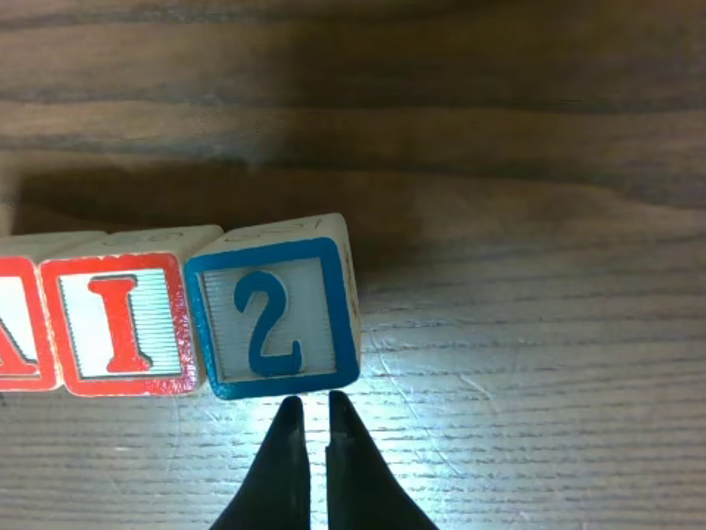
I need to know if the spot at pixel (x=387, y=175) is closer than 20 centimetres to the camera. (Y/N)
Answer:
Y
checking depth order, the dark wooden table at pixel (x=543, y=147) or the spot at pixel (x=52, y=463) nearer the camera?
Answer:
dark wooden table at pixel (x=543, y=147)
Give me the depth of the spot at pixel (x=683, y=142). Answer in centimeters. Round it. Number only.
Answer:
11
